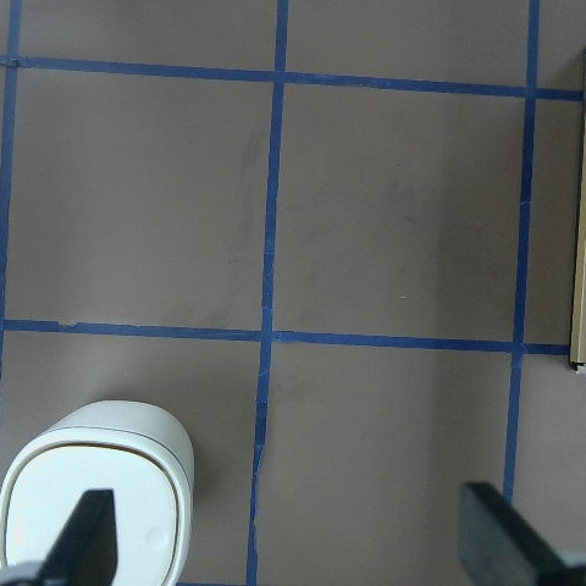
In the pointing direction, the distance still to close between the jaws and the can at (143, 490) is 0.219 meters.
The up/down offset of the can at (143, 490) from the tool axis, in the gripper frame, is 0.097 meters down.
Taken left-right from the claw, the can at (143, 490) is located 0.080 meters to the left.
